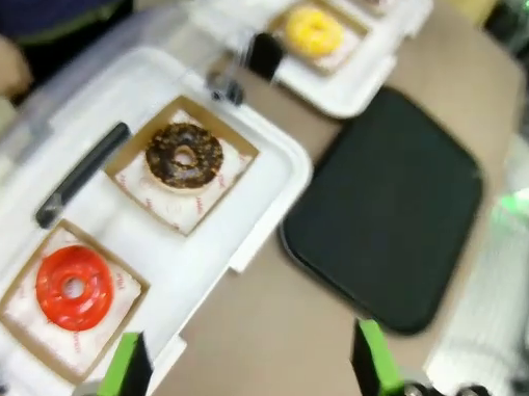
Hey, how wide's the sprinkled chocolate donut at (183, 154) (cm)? Roughly 8.8 centimetres
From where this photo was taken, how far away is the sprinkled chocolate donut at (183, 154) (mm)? Roughly 443 millimetres
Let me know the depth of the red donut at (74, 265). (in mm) Roughly 380 millimetres
